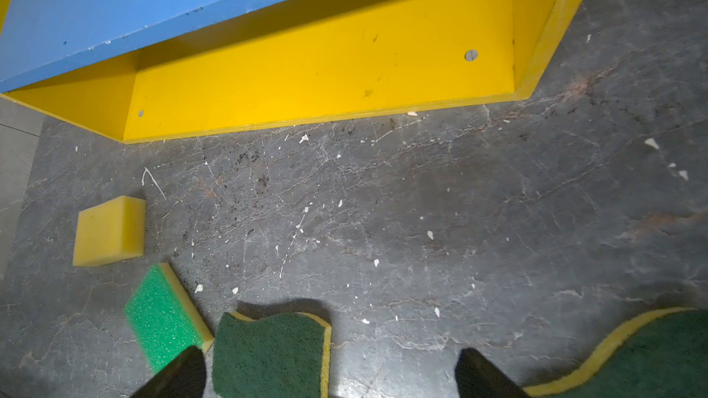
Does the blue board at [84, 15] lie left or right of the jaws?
left

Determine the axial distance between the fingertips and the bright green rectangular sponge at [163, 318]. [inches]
approx. 5.9 inches

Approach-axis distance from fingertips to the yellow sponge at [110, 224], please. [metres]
approx. 0.237 metres

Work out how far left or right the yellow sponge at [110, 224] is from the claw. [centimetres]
left by 27.8 centimetres

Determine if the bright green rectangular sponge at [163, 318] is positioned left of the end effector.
yes

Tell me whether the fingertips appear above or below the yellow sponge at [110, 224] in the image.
below

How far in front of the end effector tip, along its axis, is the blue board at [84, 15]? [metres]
approx. 0.197 metres

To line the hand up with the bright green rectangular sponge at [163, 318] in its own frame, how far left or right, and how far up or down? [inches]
left by 7.1 inches and down by 5.7 inches

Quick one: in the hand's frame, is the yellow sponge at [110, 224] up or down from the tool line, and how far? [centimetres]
down by 8.6 centimetres

